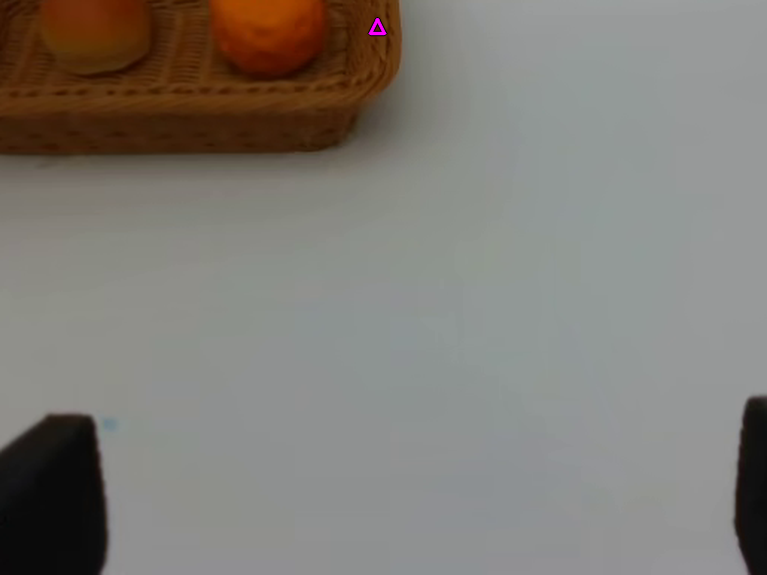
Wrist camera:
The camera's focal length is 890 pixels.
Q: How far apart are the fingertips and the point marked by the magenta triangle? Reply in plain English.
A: The point marked by the magenta triangle is 434 mm away.
